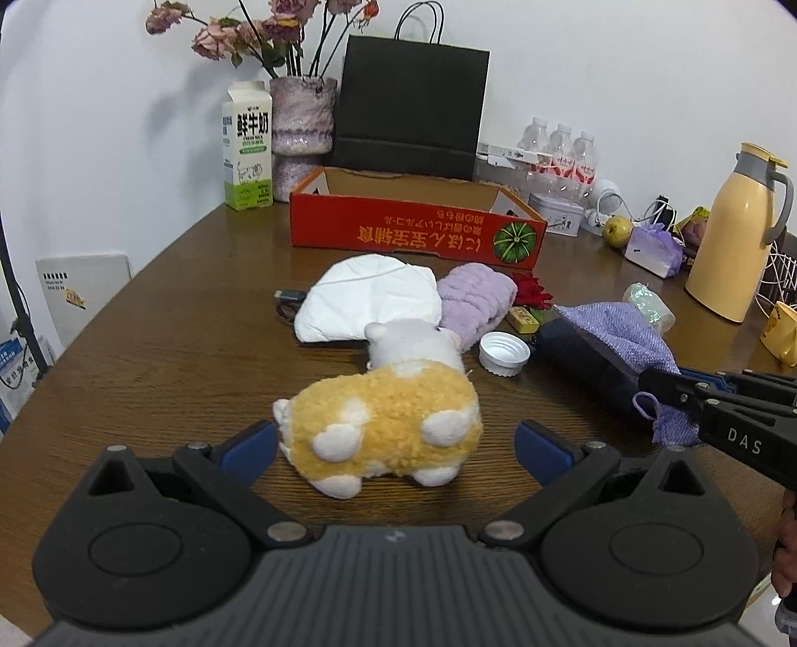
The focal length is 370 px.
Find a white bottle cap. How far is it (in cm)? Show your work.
Position in the image: (503, 352)
Opposite edges: (479, 344), (525, 364)
Span in the image = √((525 - 479)² + (364 - 344)²) = 50 px
Real span ≈ 3.9 cm
Depth = focal length × real span / span in the image = 370 × 3.9 / 50 = 28.9 cm
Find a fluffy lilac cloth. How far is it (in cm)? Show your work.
Position in the image: (475, 298)
Opposite edges: (449, 272), (495, 327)
Span in the image = √((495 - 449)² + (327 - 272)²) = 72 px
Real span ≈ 6.1 cm
Depth = focal length × real span / span in the image = 370 × 6.1 / 72 = 31.3 cm
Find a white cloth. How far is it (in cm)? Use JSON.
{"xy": [368, 303], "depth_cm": 28.3}
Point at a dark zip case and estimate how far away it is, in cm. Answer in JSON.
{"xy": [588, 363], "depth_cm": 26.0}
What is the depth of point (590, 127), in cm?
66.9
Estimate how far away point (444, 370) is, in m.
0.186
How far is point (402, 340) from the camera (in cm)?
22.0
